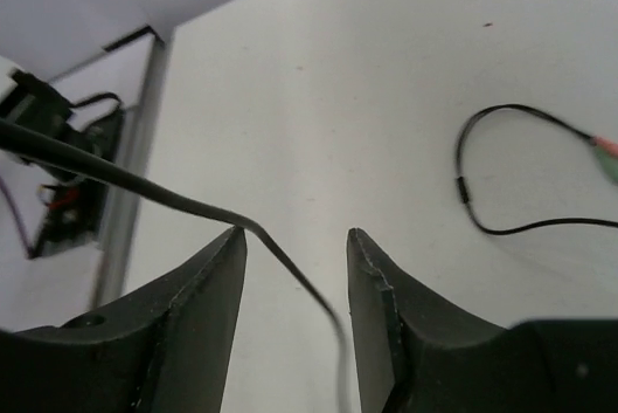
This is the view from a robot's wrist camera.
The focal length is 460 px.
**Sideways, where's the green-tipped plug compared to the fingertips (cm)?**
Right 21.0 centimetres

**How far forward is the green-tipped plug, measured from the fingertips along where the gripper points (cm)?**
12.5 centimetres

